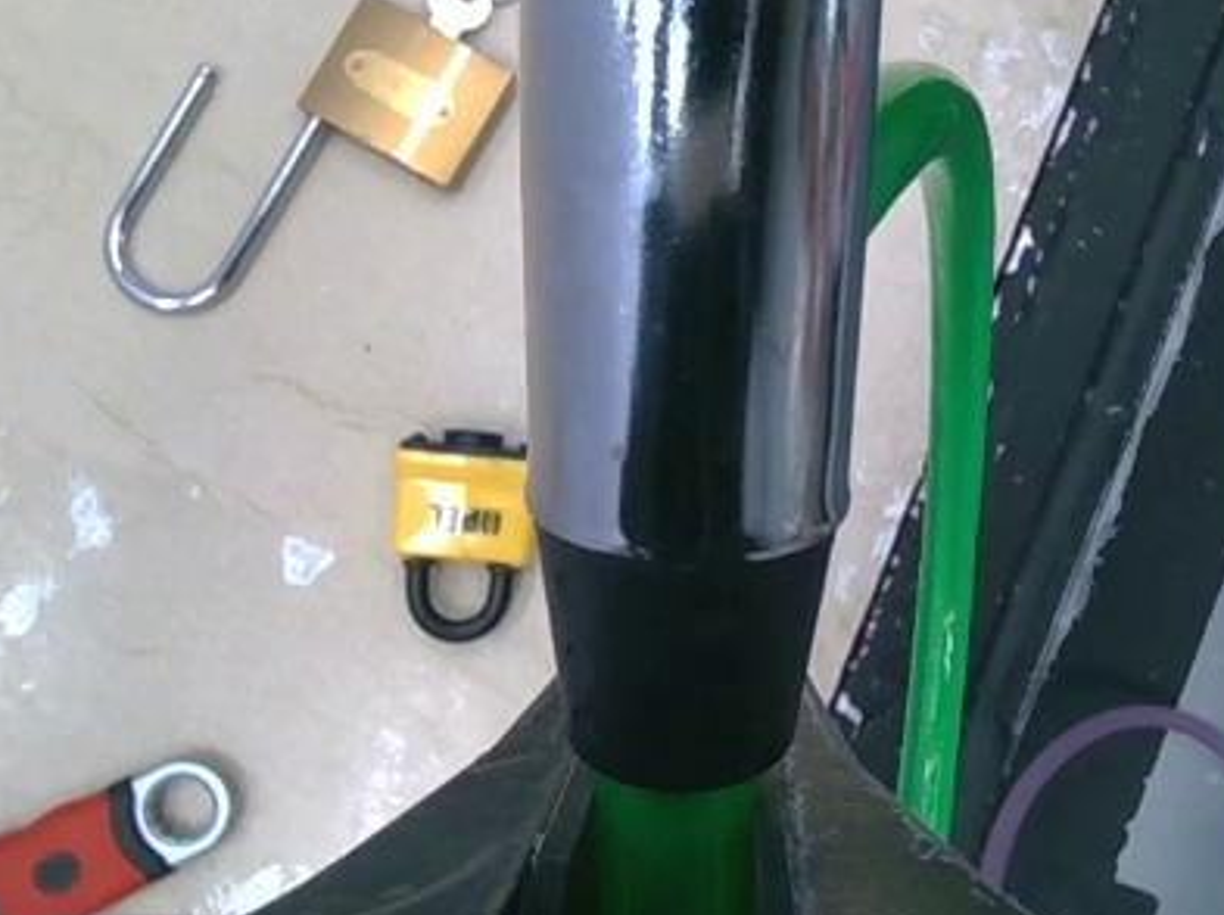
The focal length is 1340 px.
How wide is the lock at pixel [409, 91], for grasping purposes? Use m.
About 0.056 m, judging by the image.
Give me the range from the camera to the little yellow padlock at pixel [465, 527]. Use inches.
Close to 16.4 in.
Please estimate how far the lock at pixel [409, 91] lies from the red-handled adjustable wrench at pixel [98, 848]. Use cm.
Just about 25.8 cm.
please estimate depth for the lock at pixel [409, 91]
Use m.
Maybe 0.436 m.
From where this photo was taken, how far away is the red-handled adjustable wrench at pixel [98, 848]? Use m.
Estimated at 0.412 m.
